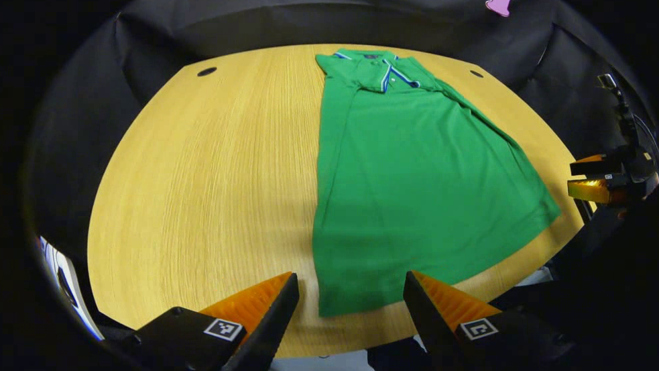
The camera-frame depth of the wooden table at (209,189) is 22.1 centimeters.
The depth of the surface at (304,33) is 49.1 centimeters.
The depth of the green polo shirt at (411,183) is 23.1 centimeters.
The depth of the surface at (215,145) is 26.0 centimeters.
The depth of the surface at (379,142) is 26.6 centimeters.
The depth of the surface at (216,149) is 25.5 centimeters.
